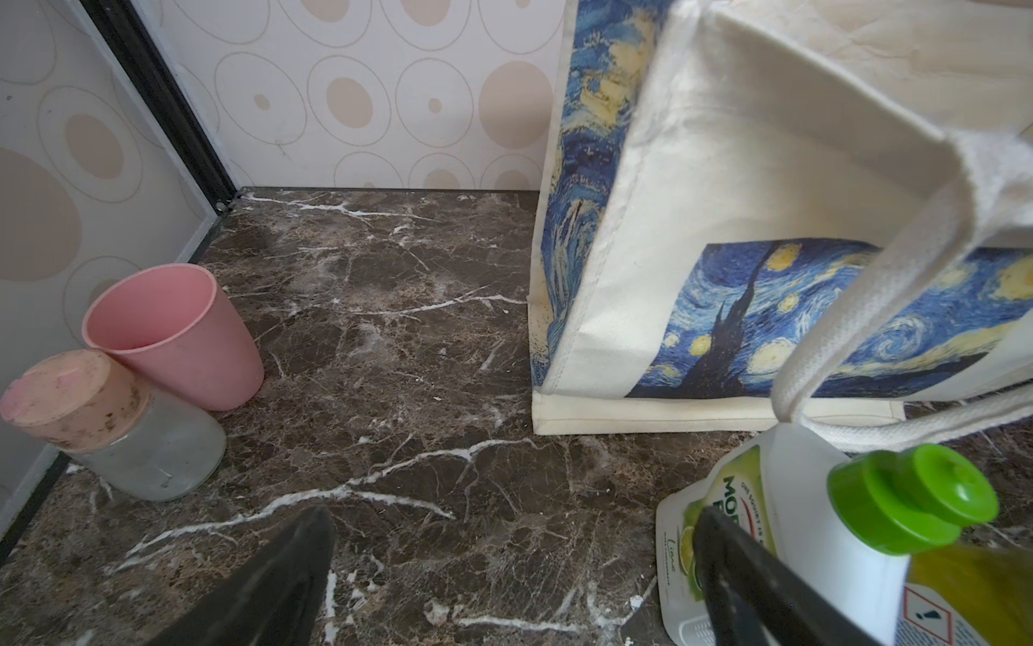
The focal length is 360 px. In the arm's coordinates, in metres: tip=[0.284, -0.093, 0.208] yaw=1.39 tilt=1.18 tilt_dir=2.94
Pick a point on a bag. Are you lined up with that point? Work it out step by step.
Bag: at (740, 173)
Spot straight below the gripper: (494, 606)
Gap right in the image ≈ 0.084 m
Gap up in the image ≈ 0.106 m
Image right, in the arm's axes = (cos(yaw), sin(yaw)) = (cos(1.39), sin(1.39)) = (0.180, 0.984)
Image up, in the arm's axes = (-sin(yaw), cos(yaw)) = (-0.984, 0.180)
Move = gap right × image right + gap up × image up = 0.084 × (0.180, 0.984) + 0.106 × (-0.984, 0.180) = (-0.089, 0.102) m
Target = tip + move = (0.284, -0.093) + (-0.089, 0.102) = (0.195, 0.009) m
Length of the move = √((-0.089)² + 0.102²) = 0.135 m
Lined up (within 0.02 m)? 0.135 ≥ 0.02, so no
